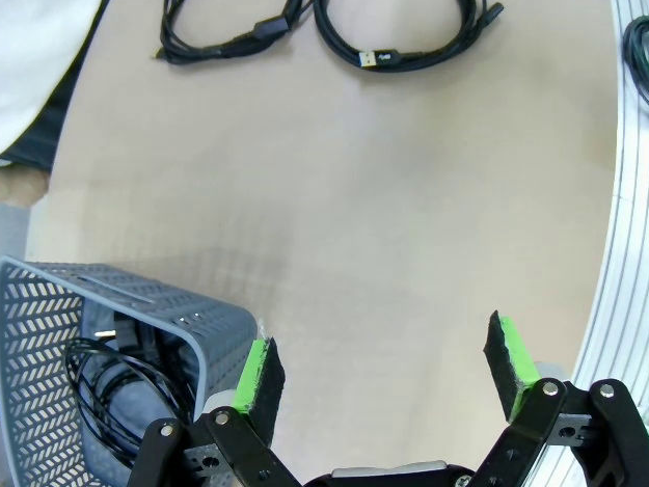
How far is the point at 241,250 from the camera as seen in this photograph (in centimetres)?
32.9

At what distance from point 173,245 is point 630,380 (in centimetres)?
48.5

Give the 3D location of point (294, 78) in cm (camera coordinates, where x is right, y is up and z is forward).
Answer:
(-2.8, 15.1, 32.2)

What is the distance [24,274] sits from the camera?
26.3cm

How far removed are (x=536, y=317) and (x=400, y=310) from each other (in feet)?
0.410

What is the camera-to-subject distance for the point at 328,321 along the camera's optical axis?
0.318m

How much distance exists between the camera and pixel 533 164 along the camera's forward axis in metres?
0.293

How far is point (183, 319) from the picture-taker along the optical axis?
0.236 m

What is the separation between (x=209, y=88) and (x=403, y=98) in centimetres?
18.4

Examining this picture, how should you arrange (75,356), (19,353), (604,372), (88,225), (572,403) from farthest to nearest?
(88,225), (75,356), (604,372), (19,353), (572,403)

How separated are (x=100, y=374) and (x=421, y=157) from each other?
0.391m

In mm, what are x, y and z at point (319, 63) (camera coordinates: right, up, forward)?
(-5, 165, 319)

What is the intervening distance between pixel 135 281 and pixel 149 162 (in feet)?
0.396

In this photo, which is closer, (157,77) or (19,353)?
(19,353)

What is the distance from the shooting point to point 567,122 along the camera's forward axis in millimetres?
288

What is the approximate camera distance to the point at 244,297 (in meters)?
0.329

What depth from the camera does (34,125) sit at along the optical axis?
0.362 meters

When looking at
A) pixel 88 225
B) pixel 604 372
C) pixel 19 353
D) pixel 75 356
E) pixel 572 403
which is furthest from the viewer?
pixel 88 225

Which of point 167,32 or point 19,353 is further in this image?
point 167,32

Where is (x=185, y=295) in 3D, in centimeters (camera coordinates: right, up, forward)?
(-12.1, -4.5, 31.2)

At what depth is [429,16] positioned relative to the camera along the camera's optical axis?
0.999ft

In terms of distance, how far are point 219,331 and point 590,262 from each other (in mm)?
321

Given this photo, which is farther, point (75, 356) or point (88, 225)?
point (88, 225)
